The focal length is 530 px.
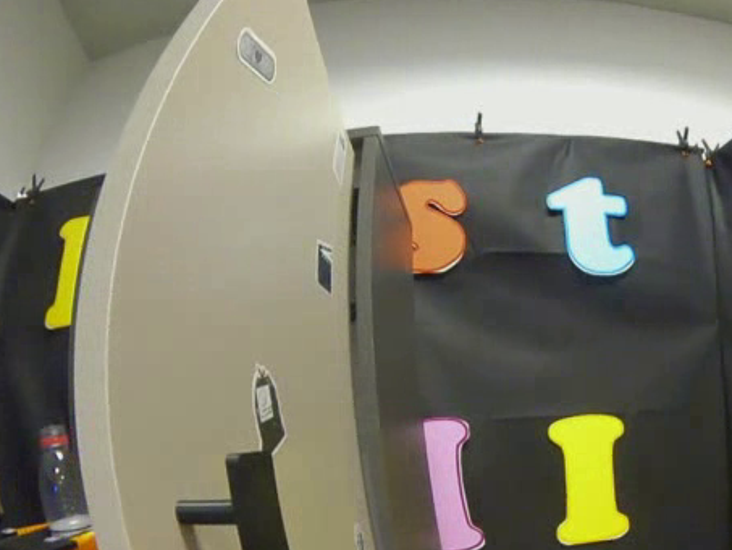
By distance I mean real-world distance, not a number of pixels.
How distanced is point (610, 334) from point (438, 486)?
44.7 cm

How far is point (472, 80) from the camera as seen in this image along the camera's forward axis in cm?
131.1

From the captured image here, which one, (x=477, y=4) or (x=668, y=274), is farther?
(x=477, y=4)

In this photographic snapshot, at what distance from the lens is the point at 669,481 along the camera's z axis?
2.391 feet

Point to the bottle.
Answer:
(60, 474)

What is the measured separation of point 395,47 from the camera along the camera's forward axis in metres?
1.412

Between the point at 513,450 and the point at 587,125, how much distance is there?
861mm

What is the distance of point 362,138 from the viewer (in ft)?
1.662

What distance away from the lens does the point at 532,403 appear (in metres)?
0.845

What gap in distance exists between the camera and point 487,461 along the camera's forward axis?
0.824 m

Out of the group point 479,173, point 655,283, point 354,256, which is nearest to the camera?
point 354,256

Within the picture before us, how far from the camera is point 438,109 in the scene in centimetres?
127.5

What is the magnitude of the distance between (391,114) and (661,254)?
0.776 m

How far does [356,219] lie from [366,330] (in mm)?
116

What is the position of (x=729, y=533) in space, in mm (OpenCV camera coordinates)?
(634, 536, 656)

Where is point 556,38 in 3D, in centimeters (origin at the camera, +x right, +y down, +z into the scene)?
(48.6, -86.4, 140.2)

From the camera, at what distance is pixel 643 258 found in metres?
0.910

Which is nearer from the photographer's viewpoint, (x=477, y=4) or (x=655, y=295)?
(x=655, y=295)

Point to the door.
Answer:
[215, 332]
